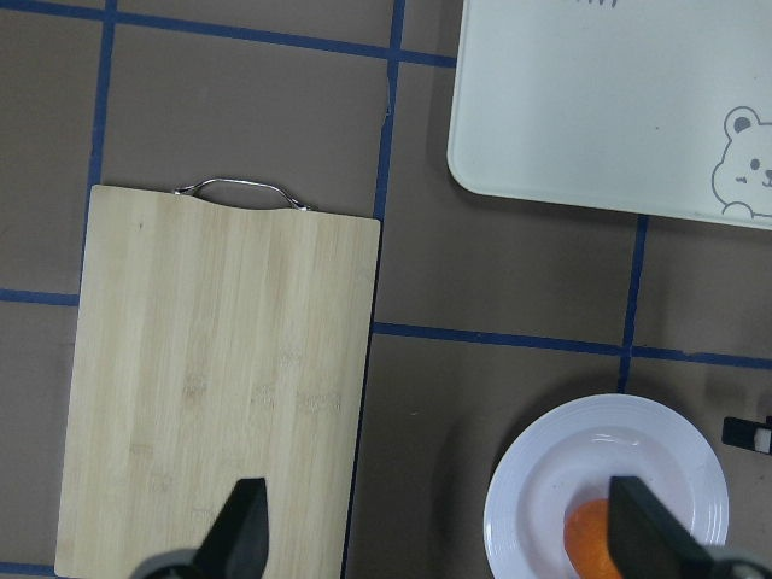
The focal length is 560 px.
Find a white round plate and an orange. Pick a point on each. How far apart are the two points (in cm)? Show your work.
White round plate: at (559, 465), depth ≈ 51.0 cm
Orange: at (585, 533), depth ≈ 46.9 cm
Offset in the image plane ≈ 4.6 cm
Depth offset = 51.0 - 46.9 = 4.1 cm
Straight-line distance = √(offset in the image plane² + depth offset²) = √(4.6² + 4.1²) = 6.2 cm
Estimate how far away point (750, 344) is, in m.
0.531
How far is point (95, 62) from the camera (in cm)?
47.0
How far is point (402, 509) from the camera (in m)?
0.509
